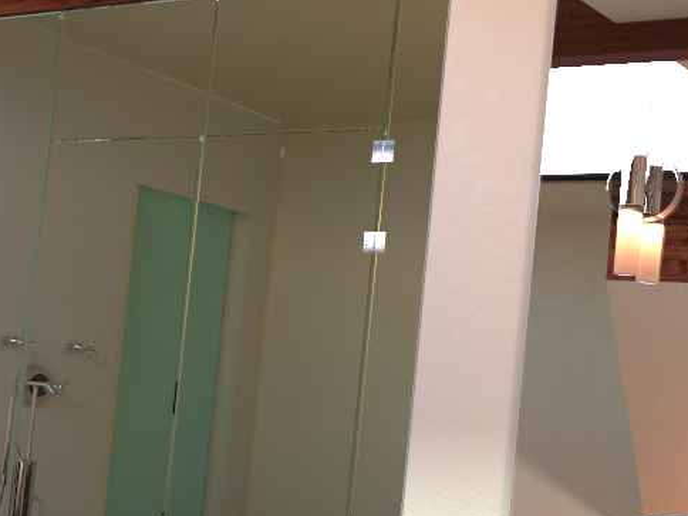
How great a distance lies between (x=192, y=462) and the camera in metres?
4.00

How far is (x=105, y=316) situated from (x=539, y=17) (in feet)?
7.39

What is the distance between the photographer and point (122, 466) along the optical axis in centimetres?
414

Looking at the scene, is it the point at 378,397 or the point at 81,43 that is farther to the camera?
the point at 81,43

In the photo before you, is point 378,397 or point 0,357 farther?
point 0,357

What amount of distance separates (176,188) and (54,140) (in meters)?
0.60

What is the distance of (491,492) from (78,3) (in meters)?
2.83

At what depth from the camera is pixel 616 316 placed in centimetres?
226

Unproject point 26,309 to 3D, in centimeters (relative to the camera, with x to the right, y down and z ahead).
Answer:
(-112, 18, 446)

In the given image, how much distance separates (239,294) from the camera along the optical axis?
157 inches

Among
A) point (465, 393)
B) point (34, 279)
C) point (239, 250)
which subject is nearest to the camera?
point (465, 393)

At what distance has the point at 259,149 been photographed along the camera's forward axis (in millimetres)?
4043

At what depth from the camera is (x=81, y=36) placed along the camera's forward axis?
4.52 m

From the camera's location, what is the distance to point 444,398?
7.97ft

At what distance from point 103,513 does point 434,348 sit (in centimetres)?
208

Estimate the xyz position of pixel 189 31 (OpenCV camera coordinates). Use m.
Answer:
(-0.51, -0.75, 4.28)

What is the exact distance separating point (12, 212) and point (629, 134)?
288cm

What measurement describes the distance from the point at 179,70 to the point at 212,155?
343mm

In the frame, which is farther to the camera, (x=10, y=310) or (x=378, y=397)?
(x=10, y=310)

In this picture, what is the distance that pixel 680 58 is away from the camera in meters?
2.29

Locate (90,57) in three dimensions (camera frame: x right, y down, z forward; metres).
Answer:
(-0.89, -0.70, 4.48)

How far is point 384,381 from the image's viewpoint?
369 cm

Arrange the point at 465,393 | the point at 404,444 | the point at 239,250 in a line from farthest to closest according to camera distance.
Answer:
the point at 239,250 → the point at 404,444 → the point at 465,393
